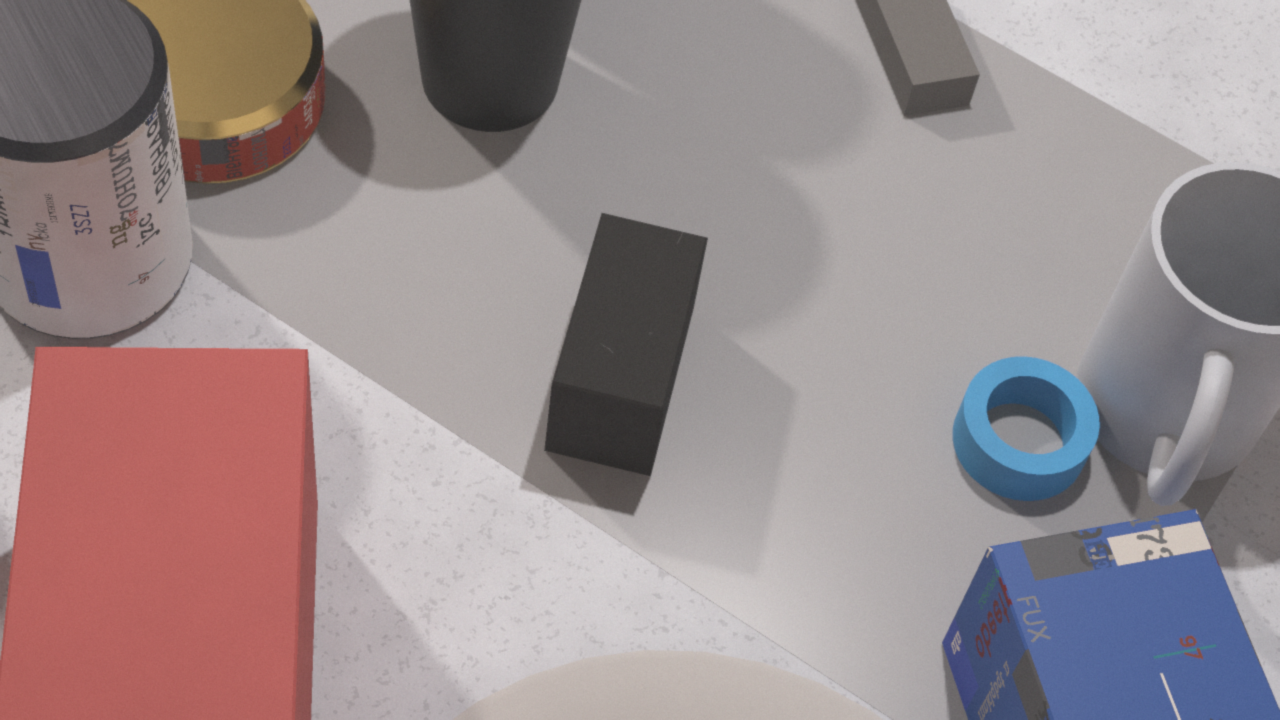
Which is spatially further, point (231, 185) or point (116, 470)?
point (231, 185)

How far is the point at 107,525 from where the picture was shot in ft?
2.066

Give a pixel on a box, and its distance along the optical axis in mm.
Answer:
(624, 344), 742 mm

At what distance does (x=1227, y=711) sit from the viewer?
2.170ft

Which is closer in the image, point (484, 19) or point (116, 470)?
point (116, 470)

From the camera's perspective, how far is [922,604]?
75.2 centimetres

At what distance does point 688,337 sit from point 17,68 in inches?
9.91

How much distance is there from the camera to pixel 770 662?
2.412ft

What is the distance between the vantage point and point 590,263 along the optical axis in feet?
2.489

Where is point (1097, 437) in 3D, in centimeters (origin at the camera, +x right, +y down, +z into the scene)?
(16.0, 2.7, 77.2)

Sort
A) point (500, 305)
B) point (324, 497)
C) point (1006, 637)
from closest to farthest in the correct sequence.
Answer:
point (1006, 637), point (324, 497), point (500, 305)

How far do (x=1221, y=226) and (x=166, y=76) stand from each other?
36.2cm

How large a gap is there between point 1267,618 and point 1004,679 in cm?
12.6

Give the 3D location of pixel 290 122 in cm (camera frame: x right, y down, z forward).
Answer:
(-12.8, -8.7, 80.7)

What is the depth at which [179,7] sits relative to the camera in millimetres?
817

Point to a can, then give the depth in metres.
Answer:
(240, 82), 0.801 metres

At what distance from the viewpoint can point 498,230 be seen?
2.687ft

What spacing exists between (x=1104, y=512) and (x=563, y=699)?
20.9cm

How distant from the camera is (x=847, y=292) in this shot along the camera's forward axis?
2.685ft
